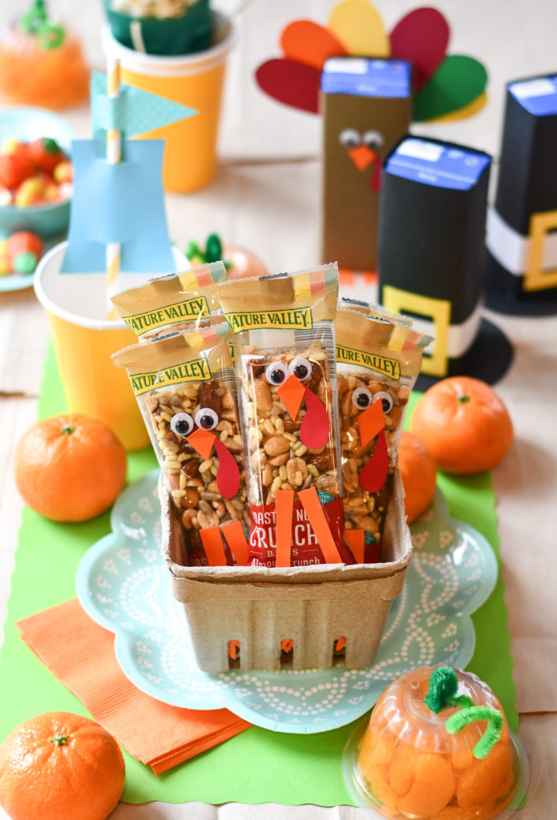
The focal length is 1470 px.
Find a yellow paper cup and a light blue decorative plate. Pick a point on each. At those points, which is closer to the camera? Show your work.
Yellow paper cup: pixel (90, 347), depth ≈ 76.4 cm
Light blue decorative plate: pixel (286, 693), depth ≈ 68.4 cm
Depths: 68.4 < 76.4
Closer to the camera: light blue decorative plate
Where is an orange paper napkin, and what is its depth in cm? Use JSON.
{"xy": [118, 693], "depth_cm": 68.7}
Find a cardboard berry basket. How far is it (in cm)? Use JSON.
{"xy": [287, 601], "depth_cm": 65.4}
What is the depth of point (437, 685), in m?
0.62
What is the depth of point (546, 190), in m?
0.87
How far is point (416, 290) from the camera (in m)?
0.83
